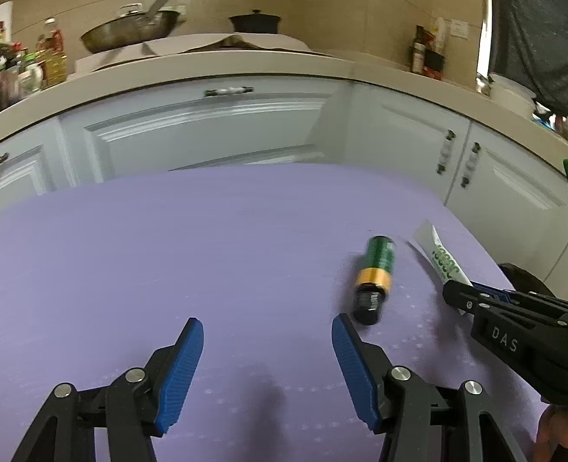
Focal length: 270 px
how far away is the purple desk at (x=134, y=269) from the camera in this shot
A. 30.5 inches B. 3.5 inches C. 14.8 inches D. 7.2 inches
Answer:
D
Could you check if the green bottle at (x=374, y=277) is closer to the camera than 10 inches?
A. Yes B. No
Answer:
A
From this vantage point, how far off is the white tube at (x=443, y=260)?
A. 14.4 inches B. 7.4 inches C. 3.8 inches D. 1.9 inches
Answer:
B
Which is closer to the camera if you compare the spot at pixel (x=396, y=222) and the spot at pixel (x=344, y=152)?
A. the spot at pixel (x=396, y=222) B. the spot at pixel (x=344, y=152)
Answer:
A
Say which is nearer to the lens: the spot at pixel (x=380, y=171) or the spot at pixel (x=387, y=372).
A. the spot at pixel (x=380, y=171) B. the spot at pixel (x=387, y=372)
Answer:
B
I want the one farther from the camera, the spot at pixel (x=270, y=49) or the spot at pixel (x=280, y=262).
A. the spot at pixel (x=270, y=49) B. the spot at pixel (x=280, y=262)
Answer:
A
